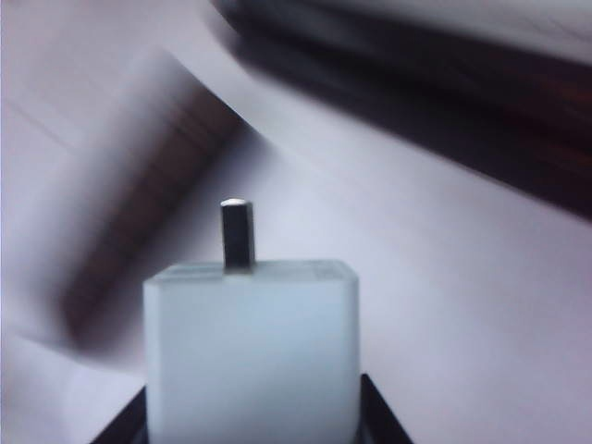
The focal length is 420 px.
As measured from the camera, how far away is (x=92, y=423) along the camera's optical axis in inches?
11.11

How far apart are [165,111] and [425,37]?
177 mm

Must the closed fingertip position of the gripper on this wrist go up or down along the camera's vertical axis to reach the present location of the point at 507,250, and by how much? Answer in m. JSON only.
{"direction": "up", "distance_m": 0.024}

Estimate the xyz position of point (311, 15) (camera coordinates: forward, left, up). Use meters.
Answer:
(0.225, -0.005, 0.109)

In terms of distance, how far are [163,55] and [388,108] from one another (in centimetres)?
23.7

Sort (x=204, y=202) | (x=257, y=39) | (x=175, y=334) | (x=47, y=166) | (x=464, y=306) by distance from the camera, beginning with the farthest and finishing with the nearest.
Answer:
1. (x=47, y=166)
2. (x=204, y=202)
3. (x=257, y=39)
4. (x=464, y=306)
5. (x=175, y=334)

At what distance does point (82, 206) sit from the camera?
294 millimetres

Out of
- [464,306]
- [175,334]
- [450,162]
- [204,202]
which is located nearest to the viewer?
[175,334]

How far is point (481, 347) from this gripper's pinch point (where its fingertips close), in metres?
0.122

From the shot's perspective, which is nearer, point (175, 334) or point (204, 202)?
point (175, 334)

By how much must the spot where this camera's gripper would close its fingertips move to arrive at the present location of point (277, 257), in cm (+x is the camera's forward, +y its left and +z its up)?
(15.1, 0.5, 1.5)

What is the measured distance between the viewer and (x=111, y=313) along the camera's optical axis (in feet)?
0.982

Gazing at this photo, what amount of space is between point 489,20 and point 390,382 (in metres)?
0.158

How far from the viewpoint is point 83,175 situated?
0.370m

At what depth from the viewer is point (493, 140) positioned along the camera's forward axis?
0.586ft

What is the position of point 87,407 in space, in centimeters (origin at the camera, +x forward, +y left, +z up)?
(28.9, 14.6, -12.8)

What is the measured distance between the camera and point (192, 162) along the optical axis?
0.923ft

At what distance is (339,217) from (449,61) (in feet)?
0.313

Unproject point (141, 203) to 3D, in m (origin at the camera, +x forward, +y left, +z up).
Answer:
(0.279, 0.106, 0.012)

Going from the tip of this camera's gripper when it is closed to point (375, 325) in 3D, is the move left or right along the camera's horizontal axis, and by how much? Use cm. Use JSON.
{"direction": "right", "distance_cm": 4.5}

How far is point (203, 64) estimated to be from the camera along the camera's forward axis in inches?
13.15

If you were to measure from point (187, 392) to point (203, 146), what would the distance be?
0.695 ft

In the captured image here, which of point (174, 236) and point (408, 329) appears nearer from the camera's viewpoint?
point (408, 329)

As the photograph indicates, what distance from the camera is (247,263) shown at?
9.4cm

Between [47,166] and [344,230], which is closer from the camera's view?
[344,230]

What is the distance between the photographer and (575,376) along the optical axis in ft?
0.529

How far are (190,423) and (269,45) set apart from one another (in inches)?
9.12
